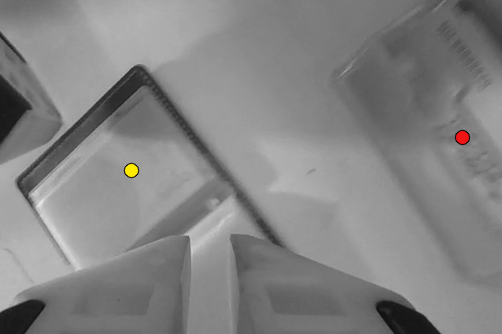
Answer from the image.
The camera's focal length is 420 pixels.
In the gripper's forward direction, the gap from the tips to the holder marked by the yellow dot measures 10.7 cm.
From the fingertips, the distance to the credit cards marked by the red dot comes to 10.6 cm.
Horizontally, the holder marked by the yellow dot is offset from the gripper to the left.
